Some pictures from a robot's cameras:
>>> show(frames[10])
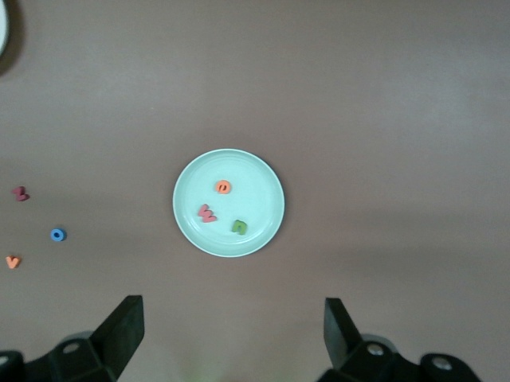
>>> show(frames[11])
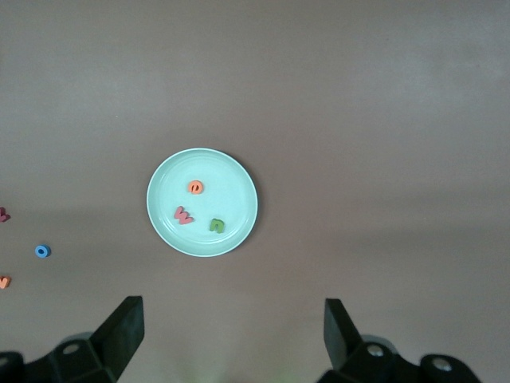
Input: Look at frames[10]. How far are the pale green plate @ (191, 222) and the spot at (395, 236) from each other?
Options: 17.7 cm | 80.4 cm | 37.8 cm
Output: 37.8 cm
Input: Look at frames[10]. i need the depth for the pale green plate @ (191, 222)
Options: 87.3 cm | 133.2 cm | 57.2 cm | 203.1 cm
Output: 57.2 cm
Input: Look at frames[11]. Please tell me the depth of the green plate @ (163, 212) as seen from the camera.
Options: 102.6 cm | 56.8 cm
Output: 56.8 cm
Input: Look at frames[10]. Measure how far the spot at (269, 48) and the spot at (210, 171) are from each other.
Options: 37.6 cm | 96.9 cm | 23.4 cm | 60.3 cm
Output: 23.4 cm
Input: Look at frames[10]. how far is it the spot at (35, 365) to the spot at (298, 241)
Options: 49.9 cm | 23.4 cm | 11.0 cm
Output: 49.9 cm
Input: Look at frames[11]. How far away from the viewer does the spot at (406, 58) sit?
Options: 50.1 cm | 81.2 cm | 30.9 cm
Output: 50.1 cm
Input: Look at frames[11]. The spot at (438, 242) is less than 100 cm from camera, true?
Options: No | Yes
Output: Yes
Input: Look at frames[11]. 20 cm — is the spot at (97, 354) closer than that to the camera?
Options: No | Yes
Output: Yes
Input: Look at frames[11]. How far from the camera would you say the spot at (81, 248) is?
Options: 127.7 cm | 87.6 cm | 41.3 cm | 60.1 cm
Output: 60.1 cm
